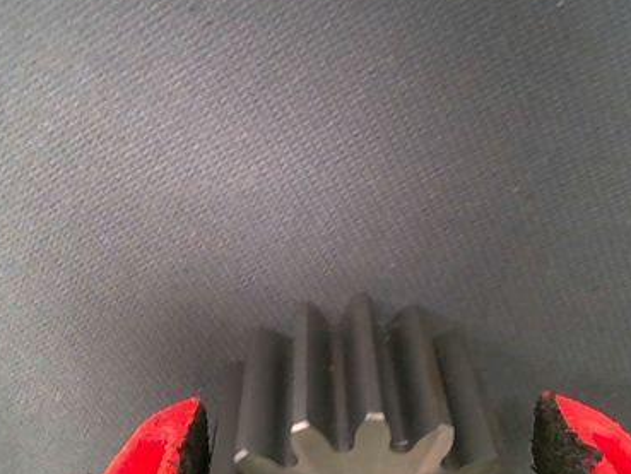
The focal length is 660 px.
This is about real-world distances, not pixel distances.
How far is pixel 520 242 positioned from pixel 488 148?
0.049 ft

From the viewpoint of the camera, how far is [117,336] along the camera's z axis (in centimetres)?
9.7

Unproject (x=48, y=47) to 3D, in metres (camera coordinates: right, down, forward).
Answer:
(-0.031, -0.022, 0.077)

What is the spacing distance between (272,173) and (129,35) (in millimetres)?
24

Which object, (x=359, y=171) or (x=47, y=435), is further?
(x=47, y=435)

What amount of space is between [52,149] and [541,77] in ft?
0.199

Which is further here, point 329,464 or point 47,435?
point 47,435

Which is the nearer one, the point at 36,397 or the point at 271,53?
the point at 271,53

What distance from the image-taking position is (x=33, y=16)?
0.075 m

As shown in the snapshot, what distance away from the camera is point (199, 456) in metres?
0.086

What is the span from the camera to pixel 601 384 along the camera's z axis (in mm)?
103

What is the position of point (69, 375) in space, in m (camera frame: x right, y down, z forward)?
(-0.038, 0.021, 0.101)

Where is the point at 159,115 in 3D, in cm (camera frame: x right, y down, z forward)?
(-1.9, -1.5, 8.1)

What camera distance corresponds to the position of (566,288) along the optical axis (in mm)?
94

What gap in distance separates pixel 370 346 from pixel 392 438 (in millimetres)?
13

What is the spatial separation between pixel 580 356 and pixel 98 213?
7.4 centimetres

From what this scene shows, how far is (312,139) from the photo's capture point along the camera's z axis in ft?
0.272

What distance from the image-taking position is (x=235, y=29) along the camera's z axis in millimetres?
76

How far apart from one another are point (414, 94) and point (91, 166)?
0.136 feet

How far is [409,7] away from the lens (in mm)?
75

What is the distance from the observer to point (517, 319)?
0.097 m
